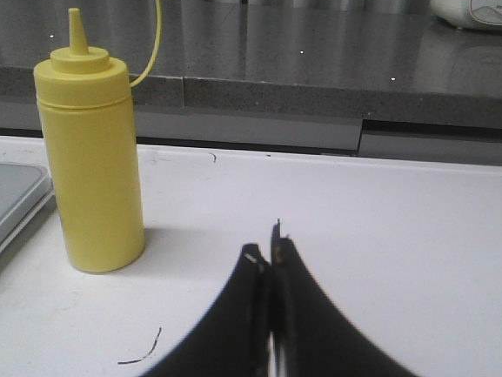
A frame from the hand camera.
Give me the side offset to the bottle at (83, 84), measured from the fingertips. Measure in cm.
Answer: 12.0 cm left
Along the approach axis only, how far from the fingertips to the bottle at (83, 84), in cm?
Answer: 17.9 cm
